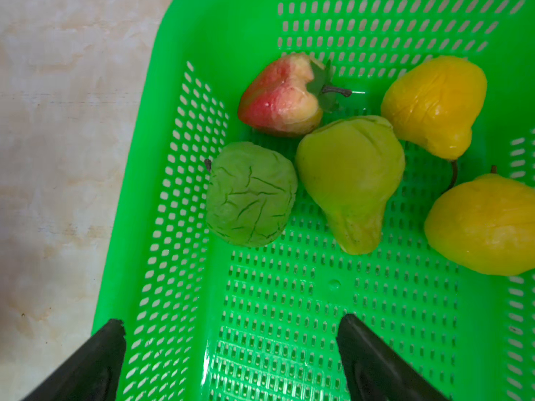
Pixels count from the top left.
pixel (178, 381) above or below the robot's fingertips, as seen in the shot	Below
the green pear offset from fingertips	Right 7.1 centimeters, up 2.9 centimeters, forward 6.7 centimeters
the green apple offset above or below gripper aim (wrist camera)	Up 2.0 centimeters
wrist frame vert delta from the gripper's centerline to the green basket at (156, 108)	Up 6.4 centimeters
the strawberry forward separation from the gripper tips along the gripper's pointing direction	11.7 centimeters
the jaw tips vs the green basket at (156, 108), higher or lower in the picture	Lower
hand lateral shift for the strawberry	Right 3.7 centimeters
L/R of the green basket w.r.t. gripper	Left
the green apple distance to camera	14.5 centimeters
